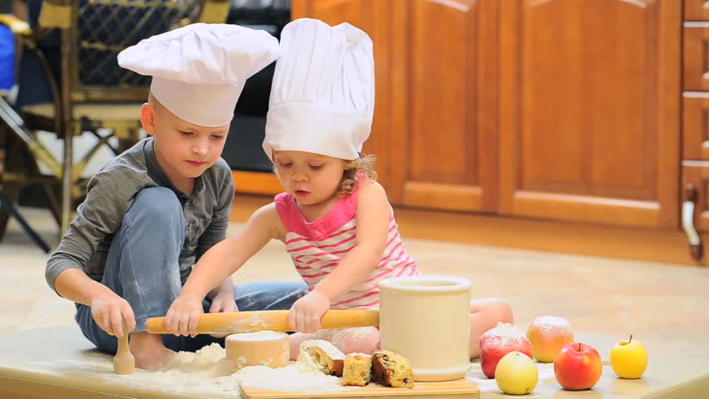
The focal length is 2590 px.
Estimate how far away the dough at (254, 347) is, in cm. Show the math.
Edge pixels: (225, 346), (290, 350)
True span ≈ 10.5 cm
Span in the image = √((290 - 225)² + (350 - 346)²) = 65 px
Distance from the camera = focal length · true span / span in the image = 2590 · 10.5 / 65 = 418.4 cm
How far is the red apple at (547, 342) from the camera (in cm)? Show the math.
Edge pixels: (549, 315), (549, 363)
True span ≈ 8.0 cm
Span in the image = 363 - 315 = 48 px
Distance from the camera = focal length · true span / span in the image = 2590 · 8.0 / 48 = 431.7 cm
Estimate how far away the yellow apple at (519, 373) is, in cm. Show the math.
Edge pixels: (494, 373), (538, 373)
True span ≈ 7.0 cm
Span in the image = 538 - 494 = 44 px
Distance from the camera = focal length · true span / span in the image = 2590 · 7.0 / 44 = 412.0 cm
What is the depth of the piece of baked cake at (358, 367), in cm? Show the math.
Edge pixels: (357, 353), (357, 386)
True span ≈ 5.3 cm
Span in the image = 386 - 353 = 33 px
Distance from the camera = focal length · true span / span in the image = 2590 · 5.3 / 33 = 416.0 cm
